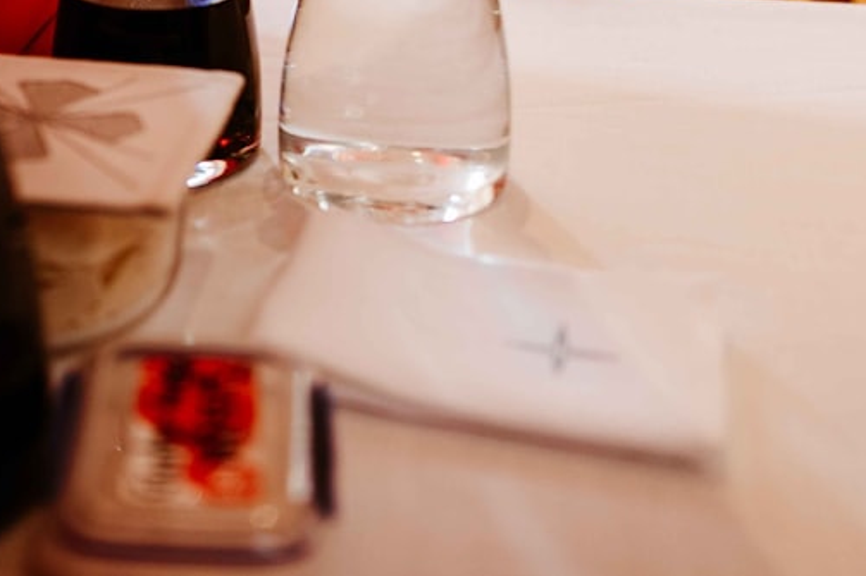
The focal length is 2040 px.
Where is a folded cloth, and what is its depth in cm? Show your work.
Pixel: (500, 341)
Edge pixels: (269, 293), (723, 389)
Apparent span = √((723 − 269)² + (389 − 293)²) = 464 px
Physical span ≈ 17.4 cm
Depth = focal length × physical span ÷ apparent span = 2040 × 17.4 ÷ 464 = 76.5 cm
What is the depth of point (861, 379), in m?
0.78
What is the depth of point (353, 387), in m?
0.74
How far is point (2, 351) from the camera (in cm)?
66.1
